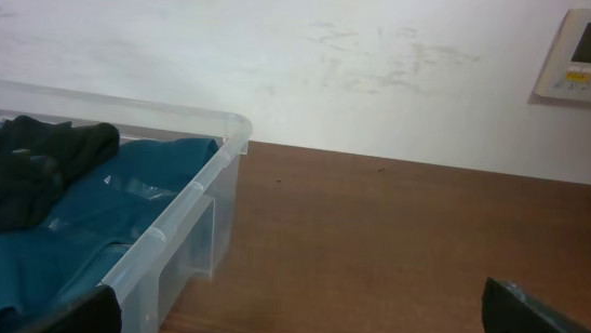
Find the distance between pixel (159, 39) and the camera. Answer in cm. 57.8 centimeters.
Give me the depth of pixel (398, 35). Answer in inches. 21.7 inches.
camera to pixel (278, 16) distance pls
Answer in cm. 55.0 centimeters.
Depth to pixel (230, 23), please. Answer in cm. 55.9 centimeters.
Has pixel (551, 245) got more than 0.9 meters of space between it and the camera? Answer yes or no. No.
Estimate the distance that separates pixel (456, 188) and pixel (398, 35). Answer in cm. 25.8 centimeters.
